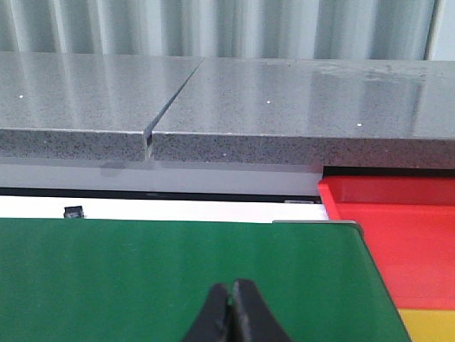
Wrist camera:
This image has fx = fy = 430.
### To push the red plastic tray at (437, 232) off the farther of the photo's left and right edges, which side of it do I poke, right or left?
right

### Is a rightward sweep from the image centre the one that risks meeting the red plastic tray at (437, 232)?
yes

